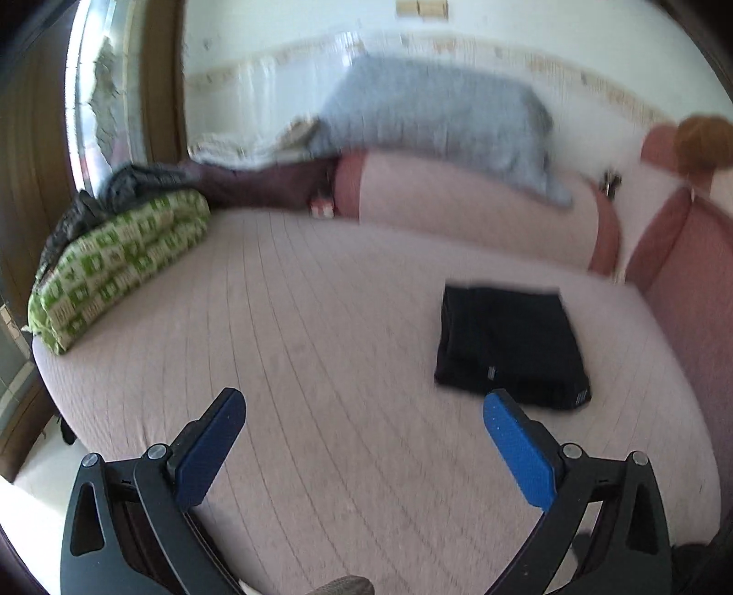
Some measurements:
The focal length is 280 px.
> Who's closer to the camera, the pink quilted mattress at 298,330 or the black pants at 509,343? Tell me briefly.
Should be the black pants.
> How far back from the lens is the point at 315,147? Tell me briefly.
Maybe 675 millimetres.
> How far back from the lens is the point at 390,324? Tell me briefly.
It's roughly 402 millimetres from the lens.
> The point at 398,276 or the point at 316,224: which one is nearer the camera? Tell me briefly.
Closer: the point at 398,276
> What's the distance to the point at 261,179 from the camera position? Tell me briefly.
Maybe 668 millimetres.
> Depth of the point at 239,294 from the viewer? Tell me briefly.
It's about 447 millimetres away.
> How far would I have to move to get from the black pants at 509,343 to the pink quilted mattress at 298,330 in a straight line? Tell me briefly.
278 millimetres
